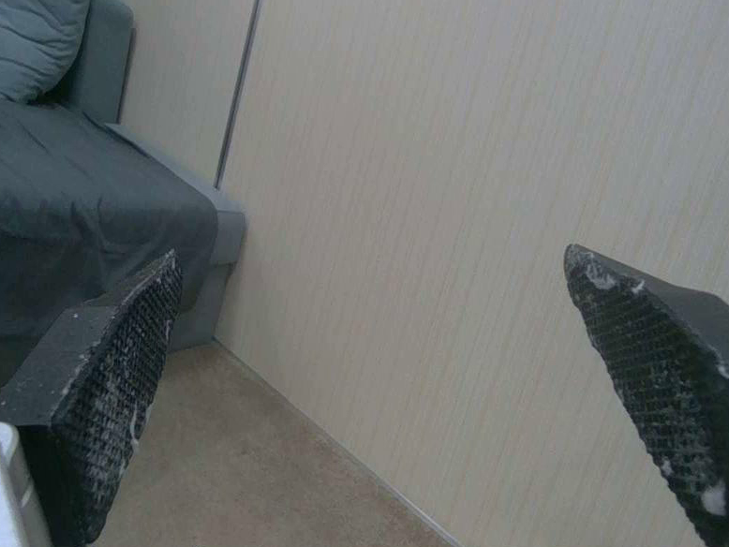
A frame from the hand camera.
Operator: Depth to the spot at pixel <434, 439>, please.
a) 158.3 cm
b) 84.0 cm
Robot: b
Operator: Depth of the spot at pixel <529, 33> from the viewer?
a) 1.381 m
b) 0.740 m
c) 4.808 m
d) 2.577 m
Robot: b
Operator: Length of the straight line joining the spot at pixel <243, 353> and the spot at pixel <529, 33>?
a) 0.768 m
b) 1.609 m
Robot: a
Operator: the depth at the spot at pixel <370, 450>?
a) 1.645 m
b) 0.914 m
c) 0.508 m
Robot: b
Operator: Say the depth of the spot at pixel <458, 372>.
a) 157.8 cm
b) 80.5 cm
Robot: b
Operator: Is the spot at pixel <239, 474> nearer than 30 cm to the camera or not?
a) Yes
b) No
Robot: b
